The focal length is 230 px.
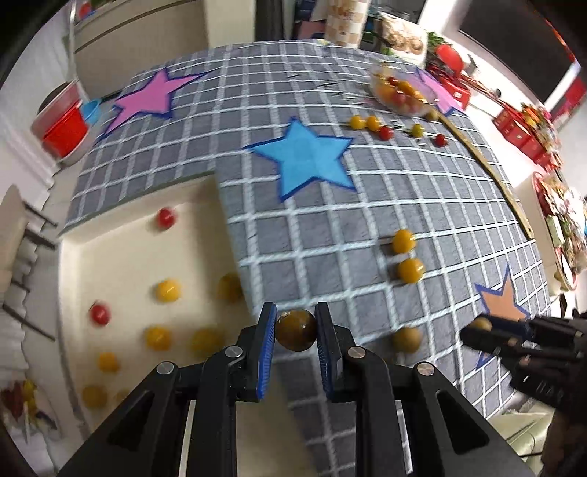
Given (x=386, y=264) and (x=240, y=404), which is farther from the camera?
(x=386, y=264)

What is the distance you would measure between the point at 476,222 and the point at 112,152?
53.0 cm

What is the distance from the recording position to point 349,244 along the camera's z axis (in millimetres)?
209

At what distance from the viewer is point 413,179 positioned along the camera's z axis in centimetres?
24.7

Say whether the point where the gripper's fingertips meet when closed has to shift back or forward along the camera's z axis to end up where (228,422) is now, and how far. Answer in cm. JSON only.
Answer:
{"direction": "back", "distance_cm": 8.3}

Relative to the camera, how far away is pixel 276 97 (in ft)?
0.912

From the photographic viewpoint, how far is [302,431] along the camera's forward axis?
148 mm

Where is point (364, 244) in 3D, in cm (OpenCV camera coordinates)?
(6.6, -0.6, 21.1)

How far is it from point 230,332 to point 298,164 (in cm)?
18.2

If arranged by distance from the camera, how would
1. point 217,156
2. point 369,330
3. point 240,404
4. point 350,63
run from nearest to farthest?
point 240,404 → point 369,330 → point 217,156 → point 350,63

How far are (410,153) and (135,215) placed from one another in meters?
0.346

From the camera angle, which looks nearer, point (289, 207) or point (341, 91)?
point (289, 207)

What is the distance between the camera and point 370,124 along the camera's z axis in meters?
0.260

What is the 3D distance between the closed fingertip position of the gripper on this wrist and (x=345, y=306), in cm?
7.5

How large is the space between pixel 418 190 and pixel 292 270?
18.3 centimetres

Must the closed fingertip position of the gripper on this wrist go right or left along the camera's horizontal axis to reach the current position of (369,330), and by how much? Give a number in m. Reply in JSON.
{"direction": "right", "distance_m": 0.065}

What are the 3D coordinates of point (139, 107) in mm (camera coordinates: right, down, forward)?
(-271, -247, 262)

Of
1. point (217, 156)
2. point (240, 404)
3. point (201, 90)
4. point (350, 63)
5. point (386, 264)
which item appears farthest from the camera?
point (350, 63)

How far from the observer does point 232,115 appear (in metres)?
0.258

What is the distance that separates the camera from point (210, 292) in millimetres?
179

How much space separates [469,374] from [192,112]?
492mm

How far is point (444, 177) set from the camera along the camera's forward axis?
10.14 inches

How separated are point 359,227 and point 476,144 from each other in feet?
1.205

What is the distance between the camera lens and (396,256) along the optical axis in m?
0.210

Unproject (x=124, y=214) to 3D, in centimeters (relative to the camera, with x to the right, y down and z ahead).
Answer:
(-17.4, -3.6, 18.1)

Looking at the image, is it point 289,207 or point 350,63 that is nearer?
point 289,207

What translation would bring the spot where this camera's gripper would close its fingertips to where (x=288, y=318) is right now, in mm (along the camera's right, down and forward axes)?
(-4, 1, -16)
